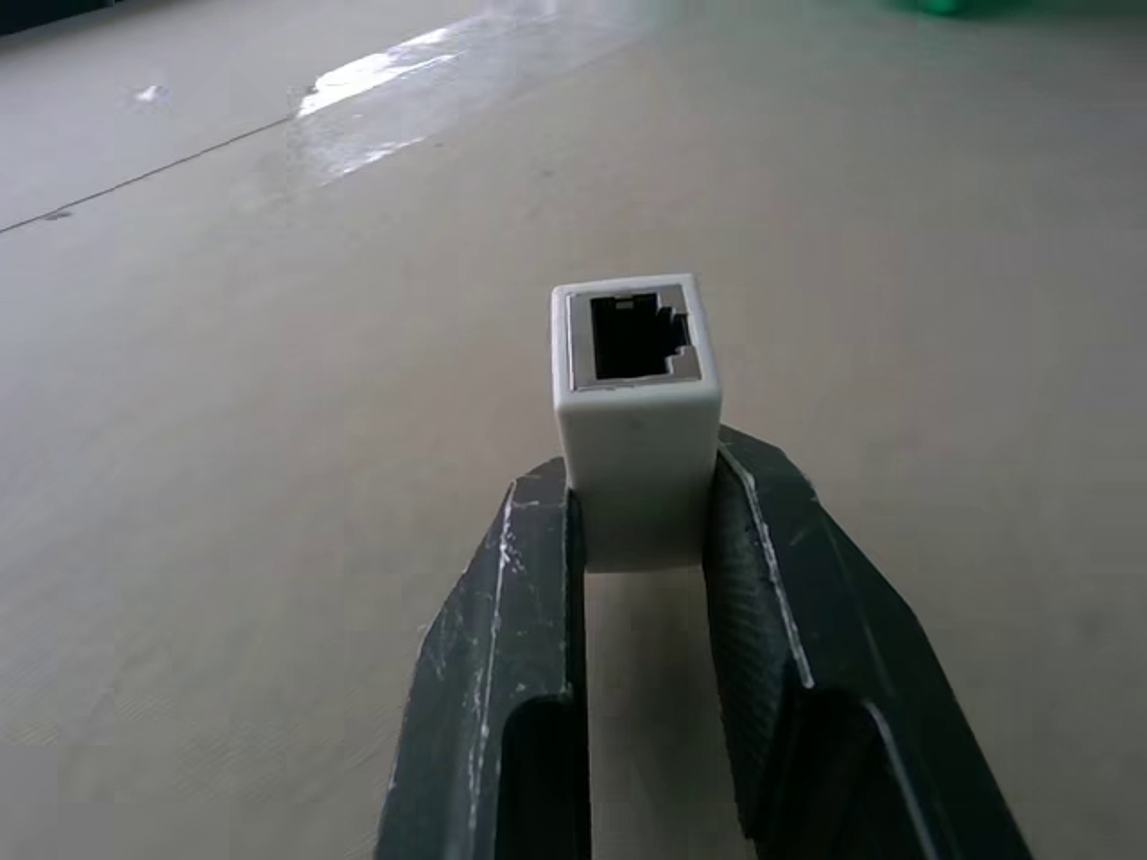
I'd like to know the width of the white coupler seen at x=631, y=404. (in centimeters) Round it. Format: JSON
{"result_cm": 2}
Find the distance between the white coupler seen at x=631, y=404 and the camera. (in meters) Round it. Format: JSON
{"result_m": 0.08}
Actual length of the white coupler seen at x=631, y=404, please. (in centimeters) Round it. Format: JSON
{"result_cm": 4}
